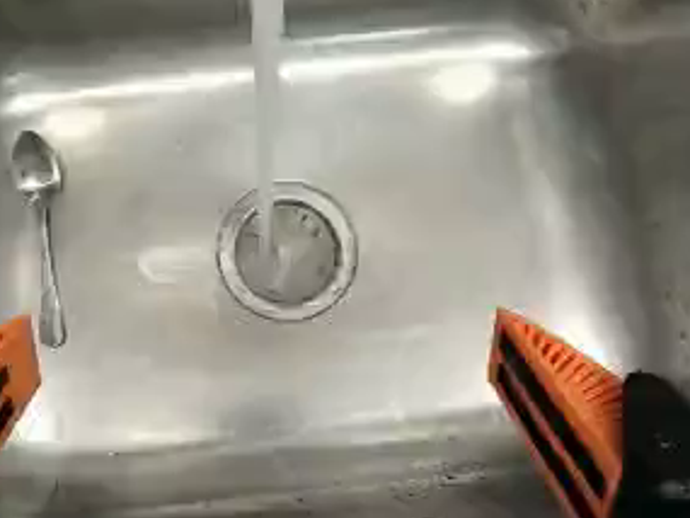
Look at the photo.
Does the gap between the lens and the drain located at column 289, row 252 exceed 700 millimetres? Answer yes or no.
No
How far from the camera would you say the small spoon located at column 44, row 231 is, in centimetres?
About 44.2 centimetres.
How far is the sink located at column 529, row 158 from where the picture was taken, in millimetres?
About 504 millimetres from the camera.
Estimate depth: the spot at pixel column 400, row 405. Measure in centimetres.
The spot at pixel column 400, row 405 sits about 46.9 centimetres away.
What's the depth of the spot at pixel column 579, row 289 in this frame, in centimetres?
Close to 48.8 centimetres.
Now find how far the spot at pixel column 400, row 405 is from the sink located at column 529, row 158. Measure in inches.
Roughly 9.0 inches in a straight line.
